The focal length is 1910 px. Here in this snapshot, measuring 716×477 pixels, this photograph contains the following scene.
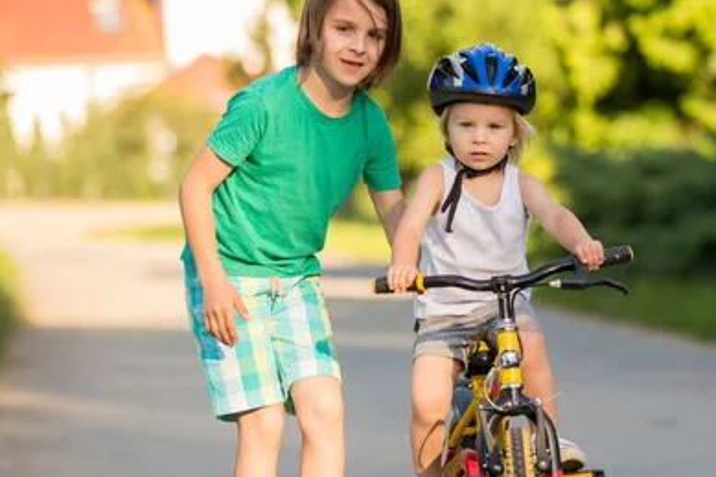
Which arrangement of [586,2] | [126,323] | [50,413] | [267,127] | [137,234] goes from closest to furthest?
[267,127], [50,413], [126,323], [586,2], [137,234]

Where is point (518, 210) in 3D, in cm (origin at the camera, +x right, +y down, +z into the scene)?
(46, -8, 551)

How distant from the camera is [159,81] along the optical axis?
2704 inches

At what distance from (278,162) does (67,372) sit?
795 centimetres

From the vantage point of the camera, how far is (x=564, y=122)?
32.4m

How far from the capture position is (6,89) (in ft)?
59.0

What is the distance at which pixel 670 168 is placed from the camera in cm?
2075

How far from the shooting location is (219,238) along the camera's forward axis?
5638 mm

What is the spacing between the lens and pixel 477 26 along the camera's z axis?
32.1m

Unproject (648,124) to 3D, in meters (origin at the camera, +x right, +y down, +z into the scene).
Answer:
(4.79, -1.88, 31.46)

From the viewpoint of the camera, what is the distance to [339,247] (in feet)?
103

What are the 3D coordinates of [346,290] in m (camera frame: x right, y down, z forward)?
(-0.12, 0.57, 21.07)

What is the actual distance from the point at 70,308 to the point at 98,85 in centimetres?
5408

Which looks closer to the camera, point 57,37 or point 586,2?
point 586,2

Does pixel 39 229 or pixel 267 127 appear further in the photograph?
pixel 39 229

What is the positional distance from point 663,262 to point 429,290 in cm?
1454

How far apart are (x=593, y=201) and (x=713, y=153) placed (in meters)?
1.94

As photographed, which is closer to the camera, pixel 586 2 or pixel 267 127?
pixel 267 127

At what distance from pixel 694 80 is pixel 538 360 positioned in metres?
26.7

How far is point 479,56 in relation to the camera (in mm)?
5431

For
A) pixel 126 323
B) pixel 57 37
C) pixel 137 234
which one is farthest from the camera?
pixel 57 37

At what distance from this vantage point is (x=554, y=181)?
75.7 feet

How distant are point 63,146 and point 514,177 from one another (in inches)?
2149
